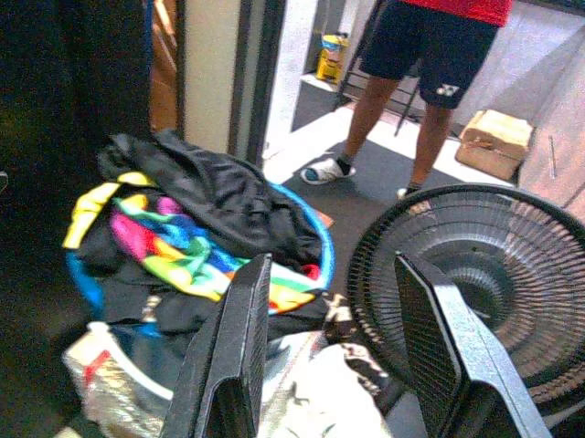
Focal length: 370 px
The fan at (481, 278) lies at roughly 19.7in from the camera.
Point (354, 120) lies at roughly 57.6in from the camera.
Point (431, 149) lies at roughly 54.4in from the camera.
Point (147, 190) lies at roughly 16.7in from the camera.
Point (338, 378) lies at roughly 30.7in from the camera.
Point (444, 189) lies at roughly 19.3in from the camera.
